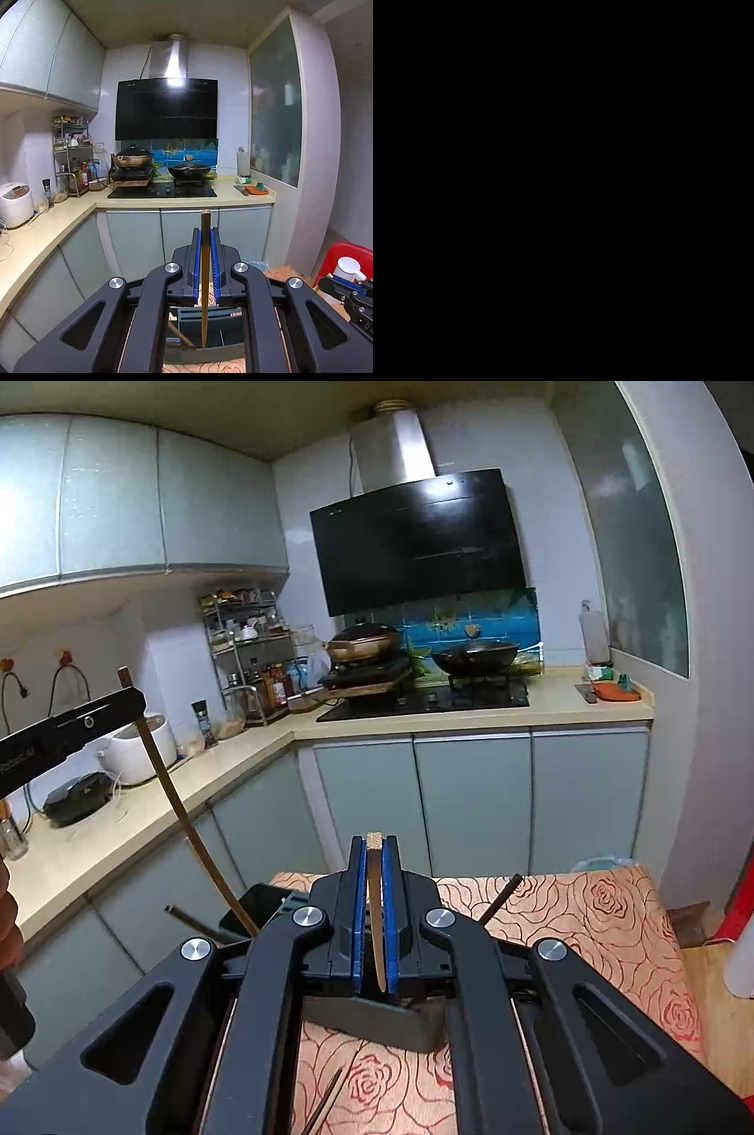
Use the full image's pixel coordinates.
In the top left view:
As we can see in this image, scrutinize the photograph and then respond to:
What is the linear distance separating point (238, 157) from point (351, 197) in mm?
1536

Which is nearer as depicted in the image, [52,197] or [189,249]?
[189,249]

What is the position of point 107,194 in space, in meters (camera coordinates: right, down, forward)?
(-0.577, 0.056, 1.193)

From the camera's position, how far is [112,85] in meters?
1.353

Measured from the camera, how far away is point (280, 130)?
0.989 m

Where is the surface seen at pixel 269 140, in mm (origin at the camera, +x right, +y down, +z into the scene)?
(601, -346, 1157)

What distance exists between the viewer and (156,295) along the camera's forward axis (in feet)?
0.205

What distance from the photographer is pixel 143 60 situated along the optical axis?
4.260 feet

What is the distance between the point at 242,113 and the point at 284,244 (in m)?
1.180

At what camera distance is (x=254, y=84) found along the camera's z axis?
1.324 meters

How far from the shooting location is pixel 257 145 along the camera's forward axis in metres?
1.371

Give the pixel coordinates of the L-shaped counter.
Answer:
[31,241]

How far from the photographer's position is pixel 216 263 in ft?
0.295

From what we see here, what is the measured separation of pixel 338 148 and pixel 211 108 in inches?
39.88

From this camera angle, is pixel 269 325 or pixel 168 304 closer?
pixel 269 325

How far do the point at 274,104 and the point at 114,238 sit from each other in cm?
145.5

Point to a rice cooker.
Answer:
[11,203]

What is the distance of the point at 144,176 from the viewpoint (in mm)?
1162

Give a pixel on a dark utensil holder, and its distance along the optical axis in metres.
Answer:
(191, 325), 0.250 metres

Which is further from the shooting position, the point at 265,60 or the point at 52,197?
the point at 265,60

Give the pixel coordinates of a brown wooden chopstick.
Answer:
(205,287)
